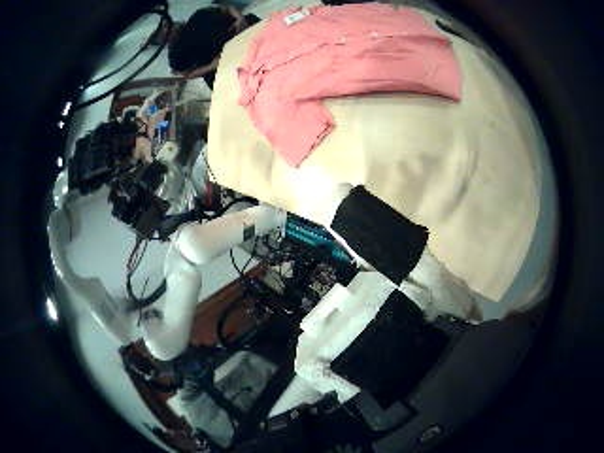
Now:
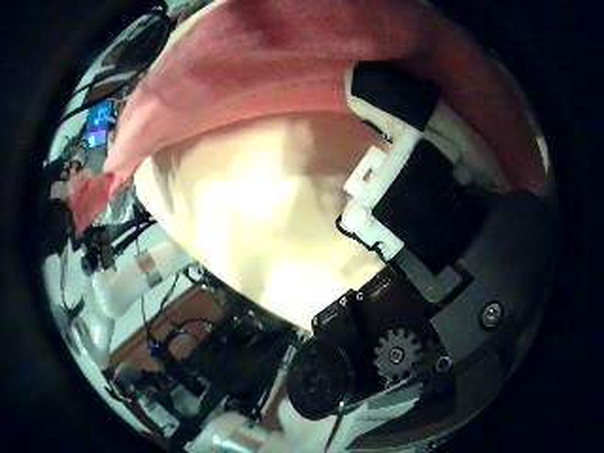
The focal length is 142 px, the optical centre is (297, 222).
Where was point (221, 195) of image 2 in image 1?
[340, 152]
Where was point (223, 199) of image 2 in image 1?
[341, 154]
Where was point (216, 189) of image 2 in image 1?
[335, 149]
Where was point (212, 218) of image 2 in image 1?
[328, 169]
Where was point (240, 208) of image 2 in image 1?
[354, 158]
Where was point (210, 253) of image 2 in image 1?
[316, 199]
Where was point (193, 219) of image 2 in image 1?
[306, 175]
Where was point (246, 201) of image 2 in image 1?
[359, 153]
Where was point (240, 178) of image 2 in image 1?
[356, 141]
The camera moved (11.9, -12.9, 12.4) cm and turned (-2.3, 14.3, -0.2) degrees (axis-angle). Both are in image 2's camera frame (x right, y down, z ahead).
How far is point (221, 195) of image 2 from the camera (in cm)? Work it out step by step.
Same point in image 1: (340, 152)
Lens distortion: too large to triangulate
Estimated depth ~ 16.8 cm
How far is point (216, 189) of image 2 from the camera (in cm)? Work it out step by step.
Same point in image 1: (335, 149)
Lens distortion: too large to triangulate
Estimated depth ~ 16.8 cm
